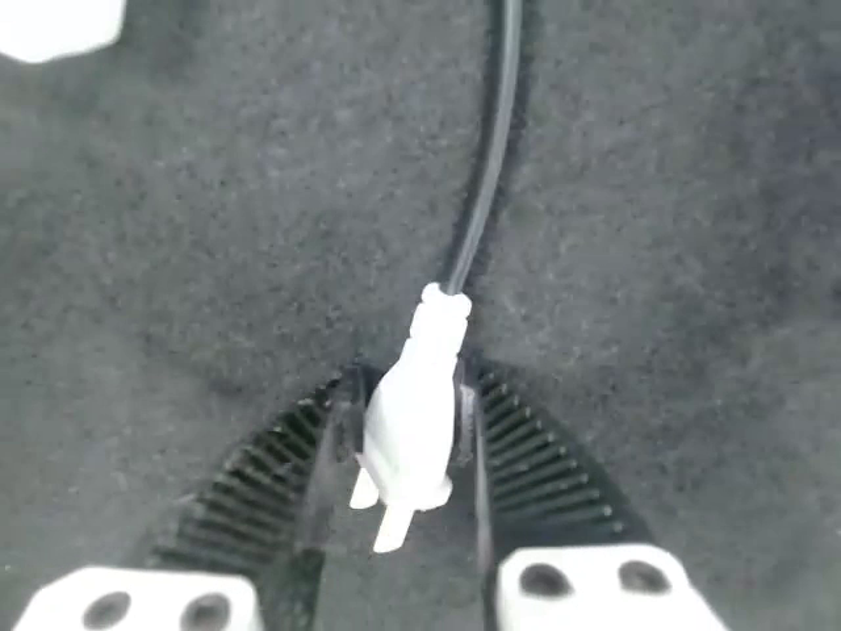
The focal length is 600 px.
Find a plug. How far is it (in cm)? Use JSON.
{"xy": [414, 423], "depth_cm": 11.4}
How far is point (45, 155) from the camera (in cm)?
10.1
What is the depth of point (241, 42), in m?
0.091
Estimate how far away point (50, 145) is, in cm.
10.0
